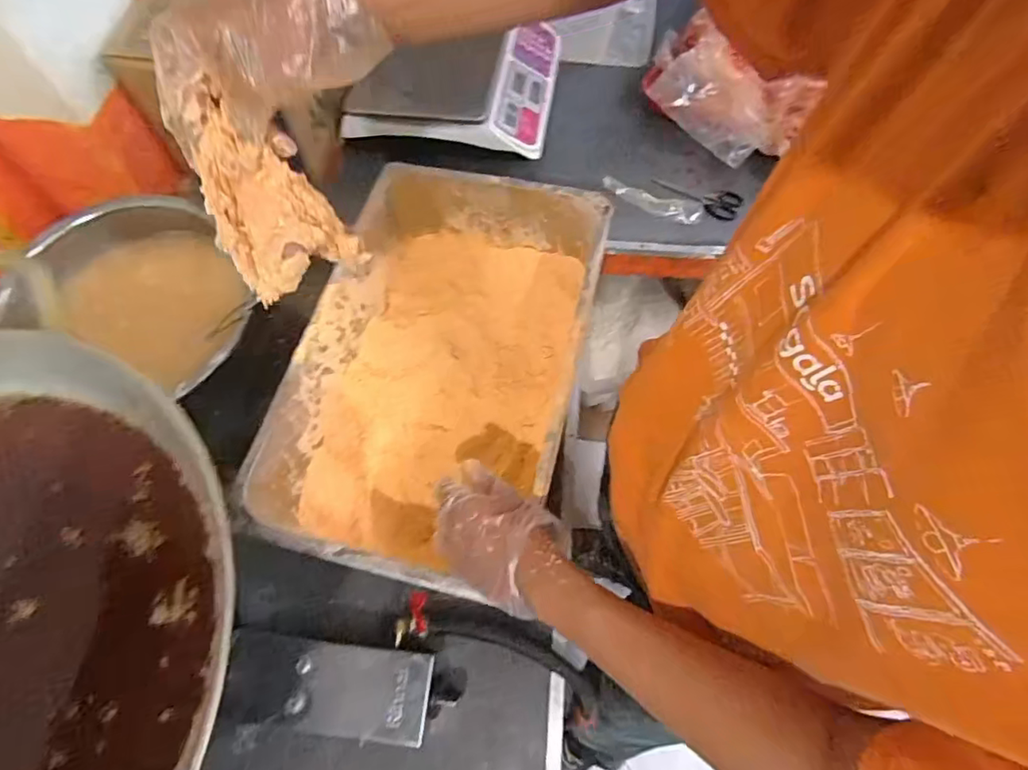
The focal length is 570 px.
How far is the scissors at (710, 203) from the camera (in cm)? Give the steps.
Edge pixels: (652, 181), (742, 196)
Real size across the view ≈ 15.0 cm
Size in pixels = √((742 - 652)² + (196 - 181)²) = 91 px
Distance = focal length · real size / size in pixels = 570 · 15.0 / 91 = 94.0 cm
